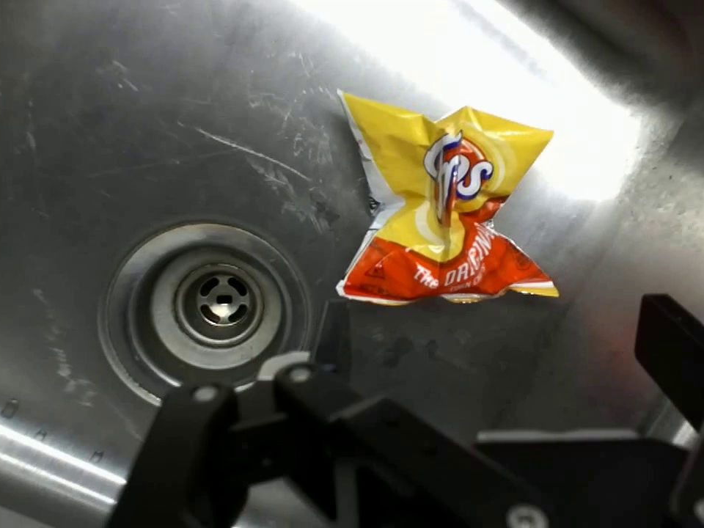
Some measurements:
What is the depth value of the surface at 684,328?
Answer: Around 5.1 inches.
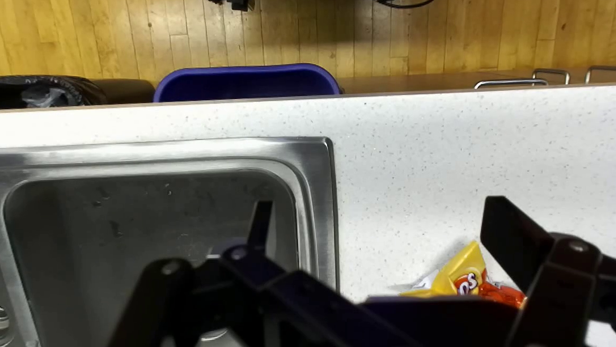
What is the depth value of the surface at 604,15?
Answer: Around 46.1 inches.
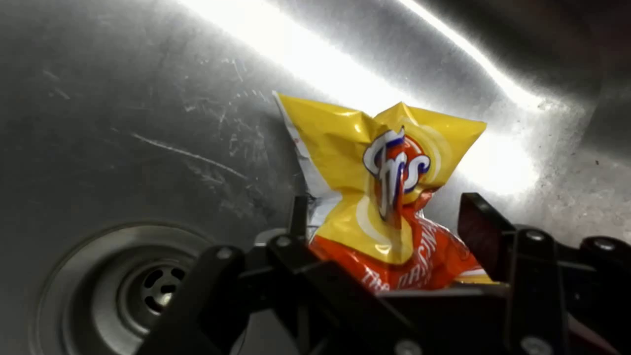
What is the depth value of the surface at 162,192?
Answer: Around 7.8 inches.
